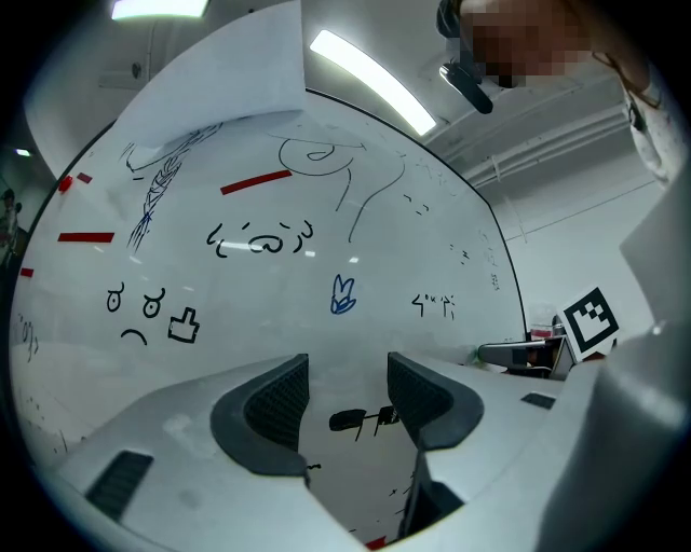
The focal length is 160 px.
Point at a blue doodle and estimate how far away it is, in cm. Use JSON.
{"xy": [341, 303], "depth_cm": 14.6}
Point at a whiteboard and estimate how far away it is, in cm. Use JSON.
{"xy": [313, 231], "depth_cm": 15.7}
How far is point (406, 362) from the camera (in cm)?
9.4
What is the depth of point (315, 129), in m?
0.220
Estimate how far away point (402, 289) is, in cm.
18.1
